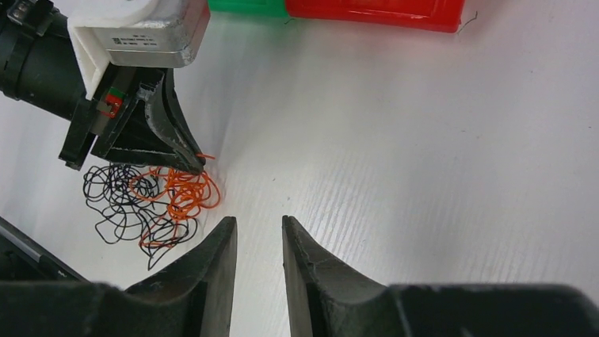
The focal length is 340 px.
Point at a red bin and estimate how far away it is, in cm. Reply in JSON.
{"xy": [427, 11], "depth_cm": 20.2}
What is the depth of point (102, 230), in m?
0.389
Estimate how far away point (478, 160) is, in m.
0.210
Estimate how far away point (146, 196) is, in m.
0.337
